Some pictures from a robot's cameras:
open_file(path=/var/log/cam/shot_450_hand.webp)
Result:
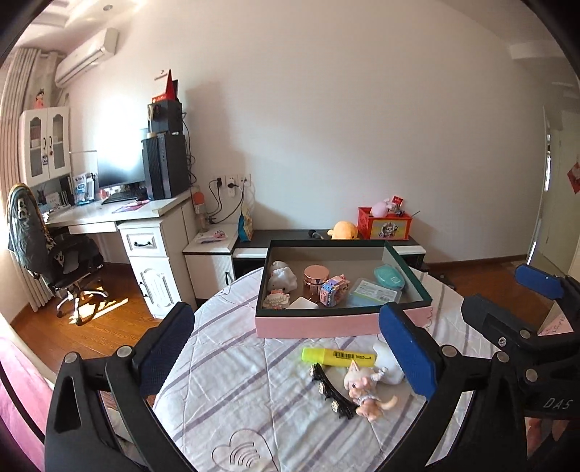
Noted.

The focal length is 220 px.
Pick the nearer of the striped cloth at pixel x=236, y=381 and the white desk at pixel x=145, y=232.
striped cloth
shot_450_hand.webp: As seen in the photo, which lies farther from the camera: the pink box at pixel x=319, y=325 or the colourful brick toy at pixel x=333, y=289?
colourful brick toy
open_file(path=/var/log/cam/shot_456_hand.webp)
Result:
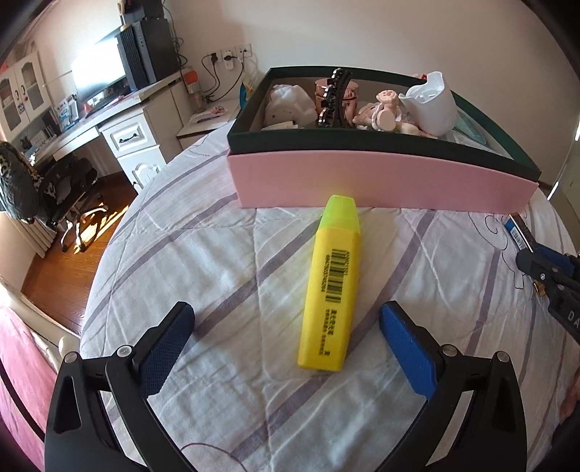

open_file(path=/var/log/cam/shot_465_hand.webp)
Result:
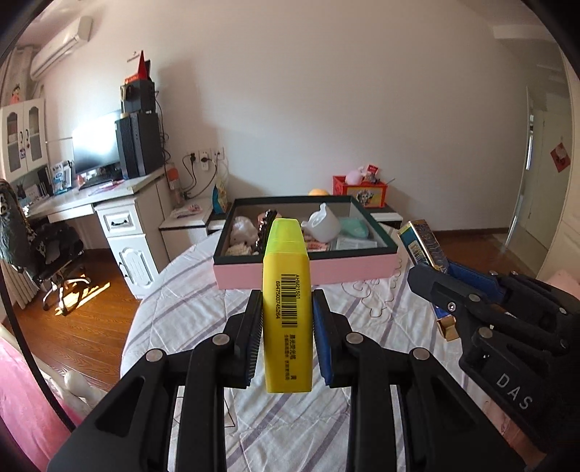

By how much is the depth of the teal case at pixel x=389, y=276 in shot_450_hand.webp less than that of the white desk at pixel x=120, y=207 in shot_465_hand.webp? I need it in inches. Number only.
19.7
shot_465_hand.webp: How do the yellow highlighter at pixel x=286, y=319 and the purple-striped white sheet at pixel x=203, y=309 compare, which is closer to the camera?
yellow highlighter
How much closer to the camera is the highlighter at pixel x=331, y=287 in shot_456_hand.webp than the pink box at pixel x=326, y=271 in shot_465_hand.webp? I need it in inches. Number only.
8.7
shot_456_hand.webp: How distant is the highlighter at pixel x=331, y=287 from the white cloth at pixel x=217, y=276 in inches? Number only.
2.6
